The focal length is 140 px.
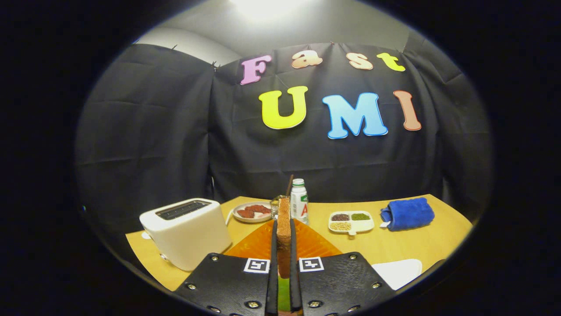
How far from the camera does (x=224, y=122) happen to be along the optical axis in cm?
88.1

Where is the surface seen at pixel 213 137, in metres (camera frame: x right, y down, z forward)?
(-0.513, -0.184, 0.919)

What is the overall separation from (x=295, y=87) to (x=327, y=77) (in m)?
0.221

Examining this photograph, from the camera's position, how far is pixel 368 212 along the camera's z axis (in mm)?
427

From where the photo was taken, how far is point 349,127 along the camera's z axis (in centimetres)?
66.7

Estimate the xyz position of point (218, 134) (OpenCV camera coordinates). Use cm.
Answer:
(-45.9, -20.6, 89.7)

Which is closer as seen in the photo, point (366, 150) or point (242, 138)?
point (366, 150)

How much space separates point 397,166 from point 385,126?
0.851 feet

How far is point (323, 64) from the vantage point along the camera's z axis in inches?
26.79

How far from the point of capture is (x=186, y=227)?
0.649 ft

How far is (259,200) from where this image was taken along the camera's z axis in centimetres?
79.0

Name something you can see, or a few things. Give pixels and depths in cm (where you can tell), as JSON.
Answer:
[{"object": "blue towel", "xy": [408, 213]}, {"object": "small jar", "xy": [275, 205]}, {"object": "white bottle", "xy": [299, 202], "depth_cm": 41.7}, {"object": "orange mat", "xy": [258, 243]}, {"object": "white tray", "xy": [399, 272]}, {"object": "white toaster", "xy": [186, 230], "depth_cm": 19.4}]

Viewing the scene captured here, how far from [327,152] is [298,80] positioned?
544mm

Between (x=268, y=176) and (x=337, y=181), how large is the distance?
0.387 metres

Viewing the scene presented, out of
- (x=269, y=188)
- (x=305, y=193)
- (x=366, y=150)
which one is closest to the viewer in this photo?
(x=305, y=193)

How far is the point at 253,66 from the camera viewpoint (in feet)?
2.707

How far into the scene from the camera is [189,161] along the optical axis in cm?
78.3

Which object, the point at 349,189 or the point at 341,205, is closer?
the point at 341,205
